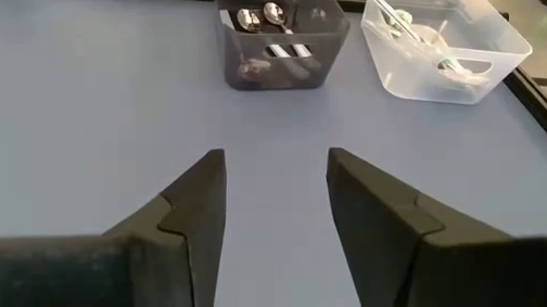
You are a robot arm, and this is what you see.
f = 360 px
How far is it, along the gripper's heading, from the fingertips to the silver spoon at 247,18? 15.8 in
